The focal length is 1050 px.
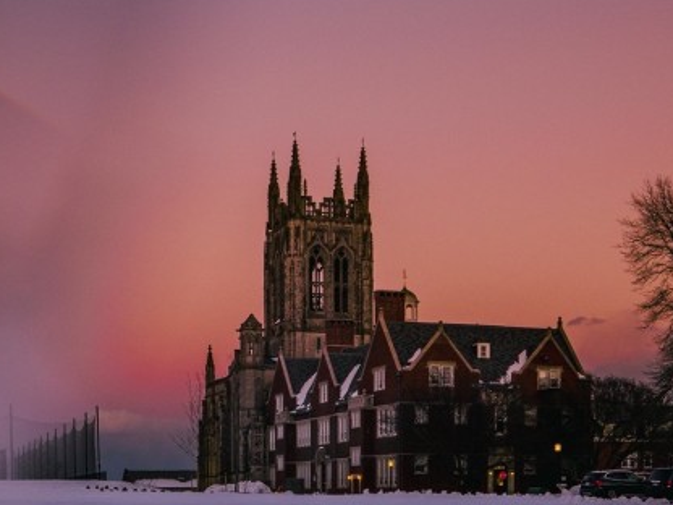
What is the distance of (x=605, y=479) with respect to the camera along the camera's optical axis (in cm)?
4647

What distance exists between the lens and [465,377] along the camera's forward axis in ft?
238

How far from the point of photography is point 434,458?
232 ft

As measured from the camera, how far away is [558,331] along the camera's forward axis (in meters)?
76.7

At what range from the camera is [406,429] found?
71.2 m

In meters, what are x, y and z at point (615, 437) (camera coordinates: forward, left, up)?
(71.47, -19.05, -12.69)

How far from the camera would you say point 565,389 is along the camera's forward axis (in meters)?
72.5

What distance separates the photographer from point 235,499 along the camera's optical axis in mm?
43275

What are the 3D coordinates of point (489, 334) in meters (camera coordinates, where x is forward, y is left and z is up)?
(78.01, -11.32, -6.13)

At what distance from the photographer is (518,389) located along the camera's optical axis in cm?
7102

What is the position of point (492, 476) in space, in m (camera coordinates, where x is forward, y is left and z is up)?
(71.66, -10.77, -15.47)

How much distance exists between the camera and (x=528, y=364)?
7300 cm
